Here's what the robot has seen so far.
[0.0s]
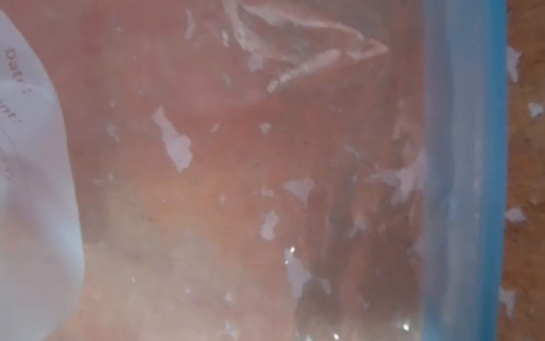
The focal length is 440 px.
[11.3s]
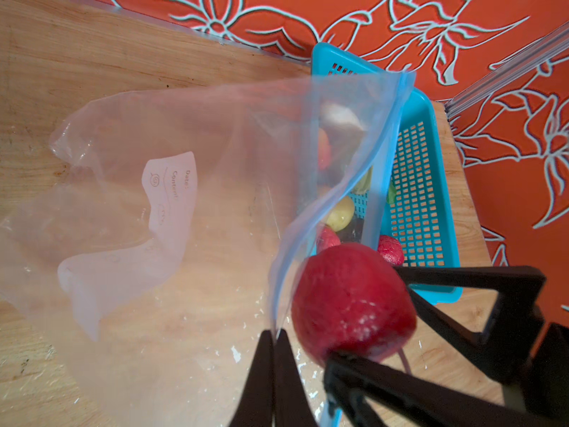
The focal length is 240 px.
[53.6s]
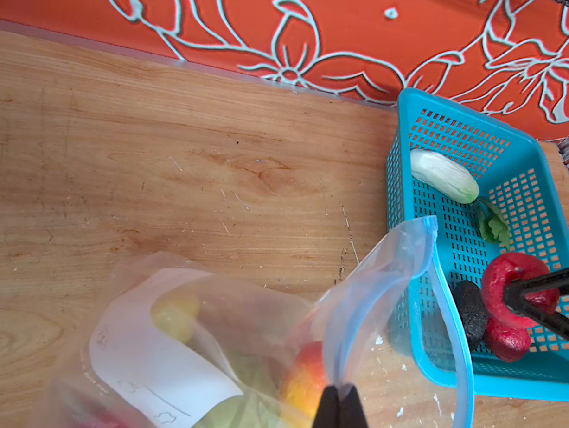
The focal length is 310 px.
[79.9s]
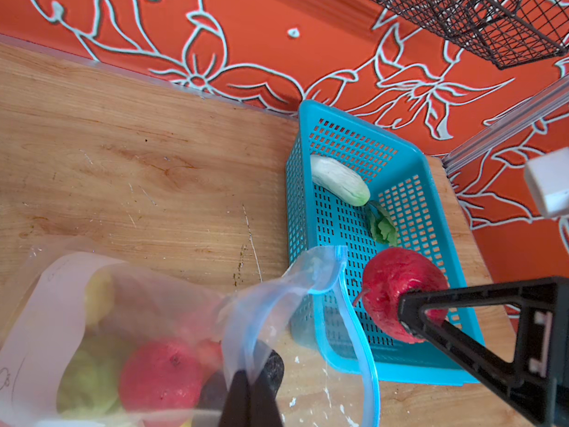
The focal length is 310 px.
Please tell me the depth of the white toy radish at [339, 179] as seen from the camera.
53.8 cm

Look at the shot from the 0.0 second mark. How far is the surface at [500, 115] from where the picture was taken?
9.4 cm

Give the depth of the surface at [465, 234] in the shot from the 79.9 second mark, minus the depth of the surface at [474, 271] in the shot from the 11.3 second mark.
59.4 cm

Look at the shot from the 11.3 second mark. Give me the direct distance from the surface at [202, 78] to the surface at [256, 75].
10.2 cm

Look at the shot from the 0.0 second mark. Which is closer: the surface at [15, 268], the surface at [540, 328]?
the surface at [540, 328]

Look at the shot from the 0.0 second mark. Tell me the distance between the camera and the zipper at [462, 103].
9.8 cm

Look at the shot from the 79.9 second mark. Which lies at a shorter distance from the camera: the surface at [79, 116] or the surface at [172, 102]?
the surface at [79, 116]

